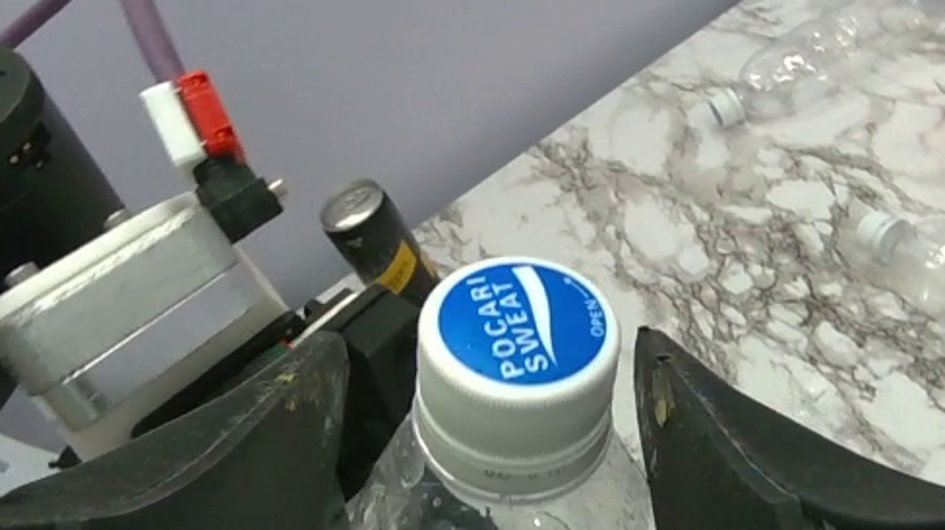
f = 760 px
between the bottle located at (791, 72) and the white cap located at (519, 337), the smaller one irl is the white cap.
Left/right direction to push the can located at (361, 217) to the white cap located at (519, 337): right.
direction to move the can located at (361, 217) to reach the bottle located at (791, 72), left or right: right
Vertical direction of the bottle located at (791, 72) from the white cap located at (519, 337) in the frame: up
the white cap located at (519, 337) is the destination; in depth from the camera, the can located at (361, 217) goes closer
